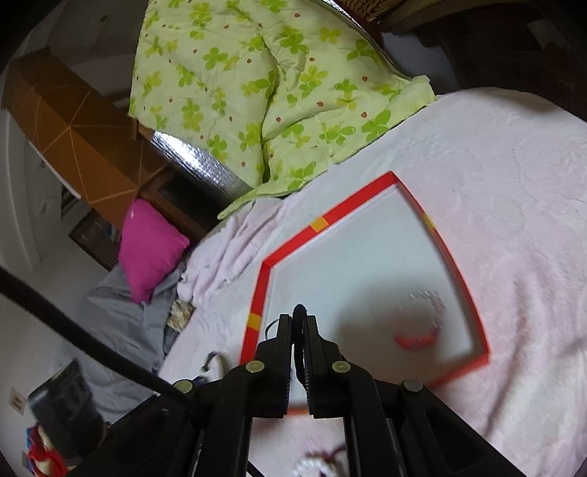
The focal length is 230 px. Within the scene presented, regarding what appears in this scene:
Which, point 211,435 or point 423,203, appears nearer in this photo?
point 211,435

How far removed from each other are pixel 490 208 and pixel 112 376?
1.08m

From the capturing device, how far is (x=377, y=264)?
243mm

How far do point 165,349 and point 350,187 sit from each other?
759 mm

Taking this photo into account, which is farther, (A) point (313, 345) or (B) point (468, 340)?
(B) point (468, 340)

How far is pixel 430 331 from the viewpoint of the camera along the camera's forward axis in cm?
15.2

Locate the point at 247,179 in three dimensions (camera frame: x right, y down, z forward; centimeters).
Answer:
(-18.0, -23.5, 88.5)

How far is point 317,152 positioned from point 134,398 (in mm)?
1012

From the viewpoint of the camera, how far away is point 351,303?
0.23 meters

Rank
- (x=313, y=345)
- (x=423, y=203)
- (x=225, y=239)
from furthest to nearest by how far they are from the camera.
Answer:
(x=225, y=239), (x=423, y=203), (x=313, y=345)

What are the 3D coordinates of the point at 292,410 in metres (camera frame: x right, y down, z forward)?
(-0.001, 0.173, 0.188)

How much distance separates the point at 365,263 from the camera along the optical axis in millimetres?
257

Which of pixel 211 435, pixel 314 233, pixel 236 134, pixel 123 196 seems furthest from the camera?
pixel 123 196

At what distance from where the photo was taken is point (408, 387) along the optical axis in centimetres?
6.0

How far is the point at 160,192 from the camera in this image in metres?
0.93

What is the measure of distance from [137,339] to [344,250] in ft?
2.77

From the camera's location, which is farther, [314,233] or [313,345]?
[314,233]

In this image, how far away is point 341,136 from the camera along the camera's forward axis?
61.5cm

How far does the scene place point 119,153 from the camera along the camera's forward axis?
0.83 metres

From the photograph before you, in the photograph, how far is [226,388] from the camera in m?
0.06

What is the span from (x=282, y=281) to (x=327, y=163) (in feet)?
1.15

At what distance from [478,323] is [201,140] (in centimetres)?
102.3

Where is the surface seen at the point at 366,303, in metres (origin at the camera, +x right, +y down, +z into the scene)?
(0.074, 0.065, 0.221)
